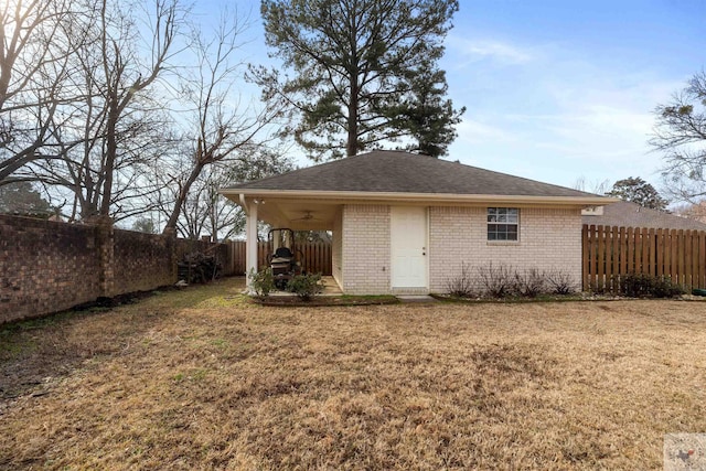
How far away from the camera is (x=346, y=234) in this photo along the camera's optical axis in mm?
8727

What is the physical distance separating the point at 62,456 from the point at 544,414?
3274 mm

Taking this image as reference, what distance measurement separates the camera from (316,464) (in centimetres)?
206

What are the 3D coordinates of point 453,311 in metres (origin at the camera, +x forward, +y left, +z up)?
(6.82, -1.96, -1.48)

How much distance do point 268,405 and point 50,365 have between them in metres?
2.76

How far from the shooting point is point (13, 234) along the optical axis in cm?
543

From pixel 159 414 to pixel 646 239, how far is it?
11768 millimetres

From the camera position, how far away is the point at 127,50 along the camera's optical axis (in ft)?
34.9

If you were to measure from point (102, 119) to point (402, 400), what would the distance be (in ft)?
34.7

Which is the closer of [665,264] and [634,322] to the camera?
[634,322]

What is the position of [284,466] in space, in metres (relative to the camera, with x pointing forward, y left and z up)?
(2.04, 0.40, -1.34)

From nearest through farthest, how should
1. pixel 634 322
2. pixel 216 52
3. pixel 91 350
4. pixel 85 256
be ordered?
pixel 91 350
pixel 634 322
pixel 85 256
pixel 216 52

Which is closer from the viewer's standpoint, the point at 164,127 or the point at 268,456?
the point at 268,456

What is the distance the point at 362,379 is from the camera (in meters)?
3.32

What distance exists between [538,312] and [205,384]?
6.12 m

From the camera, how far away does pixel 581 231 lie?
366 inches

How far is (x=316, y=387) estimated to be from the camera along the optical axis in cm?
314

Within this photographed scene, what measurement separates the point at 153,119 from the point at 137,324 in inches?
283

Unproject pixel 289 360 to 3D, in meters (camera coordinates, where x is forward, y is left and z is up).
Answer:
(3.91, 0.71, -1.39)

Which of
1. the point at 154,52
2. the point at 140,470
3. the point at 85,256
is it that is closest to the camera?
the point at 140,470

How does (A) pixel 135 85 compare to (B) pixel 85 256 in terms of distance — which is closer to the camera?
(B) pixel 85 256

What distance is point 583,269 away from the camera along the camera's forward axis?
9.33m

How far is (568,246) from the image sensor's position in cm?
919
